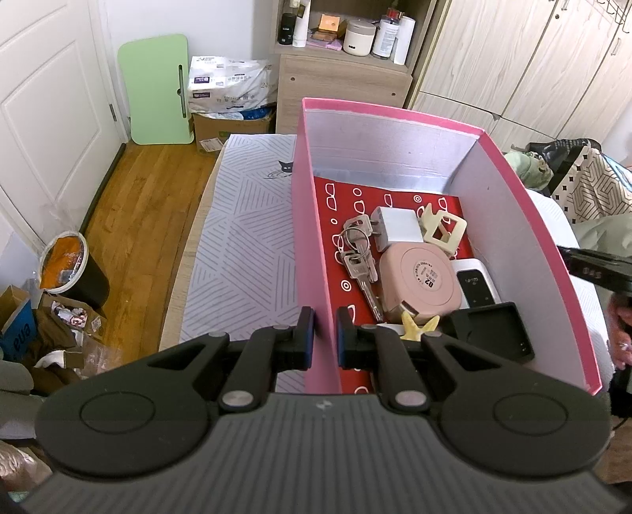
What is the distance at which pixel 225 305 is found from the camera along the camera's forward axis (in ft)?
0.82

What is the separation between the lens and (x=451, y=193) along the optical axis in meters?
0.35

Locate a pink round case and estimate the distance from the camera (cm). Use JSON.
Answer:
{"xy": [421, 279], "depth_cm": 24.9}

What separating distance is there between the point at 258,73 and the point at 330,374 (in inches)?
45.65

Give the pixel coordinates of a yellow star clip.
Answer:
[415, 330]

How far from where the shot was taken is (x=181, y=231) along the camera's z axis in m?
1.08

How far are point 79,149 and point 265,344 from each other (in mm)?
1360

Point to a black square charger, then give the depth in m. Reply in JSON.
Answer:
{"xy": [491, 330], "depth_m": 0.228}

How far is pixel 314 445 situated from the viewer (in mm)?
48

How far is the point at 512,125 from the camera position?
38.91 inches

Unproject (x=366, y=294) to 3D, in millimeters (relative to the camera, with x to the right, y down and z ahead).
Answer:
(39, 37, 247)

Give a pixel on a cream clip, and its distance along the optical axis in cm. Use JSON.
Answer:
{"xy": [442, 231], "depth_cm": 30.3}

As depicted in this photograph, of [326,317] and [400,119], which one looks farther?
[400,119]

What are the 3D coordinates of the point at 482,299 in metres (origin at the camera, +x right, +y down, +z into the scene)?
(0.164, 0.050, 0.267)

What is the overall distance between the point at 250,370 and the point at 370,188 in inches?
11.01

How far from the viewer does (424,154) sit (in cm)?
31.8

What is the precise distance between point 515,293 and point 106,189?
5.001 ft

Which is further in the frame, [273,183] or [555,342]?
[273,183]

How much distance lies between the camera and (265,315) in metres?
0.25

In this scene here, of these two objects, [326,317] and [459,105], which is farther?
[459,105]

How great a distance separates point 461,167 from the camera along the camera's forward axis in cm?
33.3

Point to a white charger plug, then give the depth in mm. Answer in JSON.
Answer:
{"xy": [397, 229], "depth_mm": 284}
